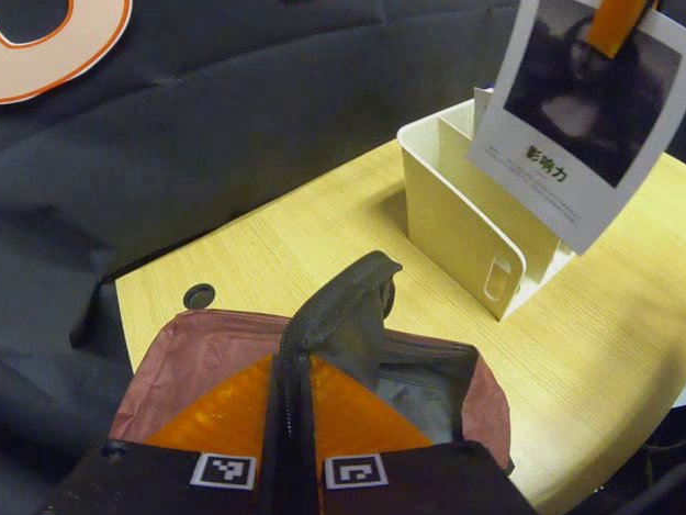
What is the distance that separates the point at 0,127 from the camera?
252 millimetres

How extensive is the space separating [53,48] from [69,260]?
1.317ft

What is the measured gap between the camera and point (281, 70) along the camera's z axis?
42.5 centimetres

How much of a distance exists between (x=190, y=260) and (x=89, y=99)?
0.364 meters

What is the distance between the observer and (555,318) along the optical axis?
0.416 m

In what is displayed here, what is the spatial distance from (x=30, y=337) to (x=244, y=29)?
23.31 inches

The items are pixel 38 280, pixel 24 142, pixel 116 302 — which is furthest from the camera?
pixel 116 302

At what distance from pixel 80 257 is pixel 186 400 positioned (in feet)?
1.267

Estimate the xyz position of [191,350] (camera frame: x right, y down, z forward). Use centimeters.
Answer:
(-15.4, 11.6, 33.3)

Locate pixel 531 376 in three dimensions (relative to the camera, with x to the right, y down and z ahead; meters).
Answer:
(0.242, 0.172, 0.373)

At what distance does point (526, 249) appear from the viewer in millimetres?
438

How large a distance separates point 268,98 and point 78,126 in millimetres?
276

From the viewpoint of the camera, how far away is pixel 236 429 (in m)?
0.090

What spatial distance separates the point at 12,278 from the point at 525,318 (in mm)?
768

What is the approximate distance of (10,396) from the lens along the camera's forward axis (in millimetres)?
301

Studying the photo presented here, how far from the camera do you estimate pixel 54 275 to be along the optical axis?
17.50 inches

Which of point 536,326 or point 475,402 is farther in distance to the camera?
point 536,326

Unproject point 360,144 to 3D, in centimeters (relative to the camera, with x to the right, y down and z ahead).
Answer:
(4.0, -24.5, 64.6)

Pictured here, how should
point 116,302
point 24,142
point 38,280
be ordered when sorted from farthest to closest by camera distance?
1. point 116,302
2. point 38,280
3. point 24,142

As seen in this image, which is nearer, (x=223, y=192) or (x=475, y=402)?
(x=475, y=402)

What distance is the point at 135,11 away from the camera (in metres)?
0.248

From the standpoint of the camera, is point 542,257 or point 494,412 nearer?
point 494,412

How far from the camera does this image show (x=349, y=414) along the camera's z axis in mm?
104
